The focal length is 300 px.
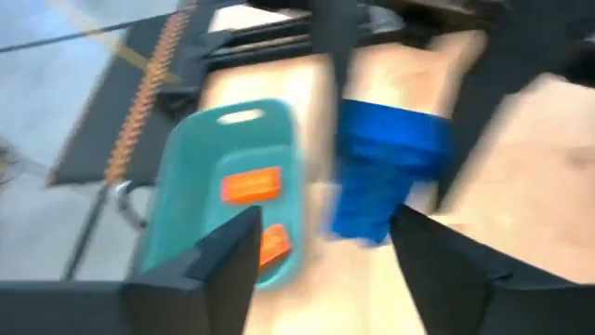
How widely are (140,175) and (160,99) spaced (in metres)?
1.316

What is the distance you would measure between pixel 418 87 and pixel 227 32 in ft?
1.118

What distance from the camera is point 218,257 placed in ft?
0.221

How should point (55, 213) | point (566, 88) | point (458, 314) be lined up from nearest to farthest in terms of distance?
1. point (458, 314)
2. point (566, 88)
3. point (55, 213)

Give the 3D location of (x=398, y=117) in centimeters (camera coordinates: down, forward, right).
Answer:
(-1.8, 10.3, 3.4)

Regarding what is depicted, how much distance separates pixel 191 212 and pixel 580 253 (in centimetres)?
37.9

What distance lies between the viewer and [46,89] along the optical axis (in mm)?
2339

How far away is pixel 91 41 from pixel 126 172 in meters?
1.664

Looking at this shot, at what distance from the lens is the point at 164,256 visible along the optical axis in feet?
0.955

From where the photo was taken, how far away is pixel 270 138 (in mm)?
381

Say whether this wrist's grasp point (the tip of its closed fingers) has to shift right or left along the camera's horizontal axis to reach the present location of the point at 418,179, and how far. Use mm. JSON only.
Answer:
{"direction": "right", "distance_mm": 31}

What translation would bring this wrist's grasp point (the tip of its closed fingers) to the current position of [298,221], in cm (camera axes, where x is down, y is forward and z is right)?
(3.0, 17.9, -1.1)

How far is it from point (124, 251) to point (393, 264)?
58.18 inches

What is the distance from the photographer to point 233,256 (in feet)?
0.236

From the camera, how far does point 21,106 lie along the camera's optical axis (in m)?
2.313

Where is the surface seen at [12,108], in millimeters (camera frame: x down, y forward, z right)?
(-485, 2329, -2245)

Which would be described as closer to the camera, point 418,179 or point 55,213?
point 418,179

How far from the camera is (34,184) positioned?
1.830 meters

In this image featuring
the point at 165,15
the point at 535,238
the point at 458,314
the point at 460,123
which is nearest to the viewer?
the point at 458,314

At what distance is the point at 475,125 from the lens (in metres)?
0.092

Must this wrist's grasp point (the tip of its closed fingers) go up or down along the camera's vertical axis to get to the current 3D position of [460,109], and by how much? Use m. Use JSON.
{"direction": "up", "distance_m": 0.038}

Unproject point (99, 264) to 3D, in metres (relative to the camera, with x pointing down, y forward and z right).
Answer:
(0.445, 1.407, -0.944)

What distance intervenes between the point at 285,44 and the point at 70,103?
237.2 cm

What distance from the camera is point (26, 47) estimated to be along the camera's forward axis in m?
2.802

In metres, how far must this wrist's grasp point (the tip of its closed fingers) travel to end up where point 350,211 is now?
0.014

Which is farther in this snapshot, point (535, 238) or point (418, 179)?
point (535, 238)

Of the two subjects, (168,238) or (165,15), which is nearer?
(168,238)
